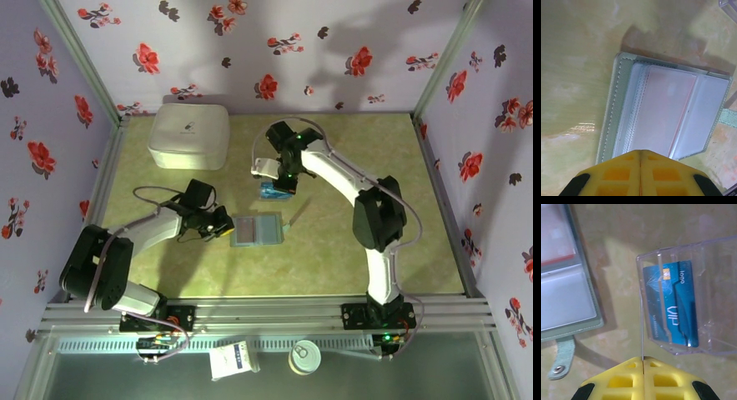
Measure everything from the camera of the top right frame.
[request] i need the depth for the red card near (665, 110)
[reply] Close to 131 millimeters.
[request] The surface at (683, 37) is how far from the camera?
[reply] 128 millimeters or so.
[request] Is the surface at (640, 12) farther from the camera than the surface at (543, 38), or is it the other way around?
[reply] The surface at (640, 12) is further.
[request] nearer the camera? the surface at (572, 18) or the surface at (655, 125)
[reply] Going with the surface at (572, 18).
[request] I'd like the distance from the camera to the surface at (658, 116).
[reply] It's about 128 millimeters away.
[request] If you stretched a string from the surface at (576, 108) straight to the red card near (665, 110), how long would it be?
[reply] My estimate is 68 millimeters.
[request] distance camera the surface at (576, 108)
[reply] Estimated at 98 millimeters.
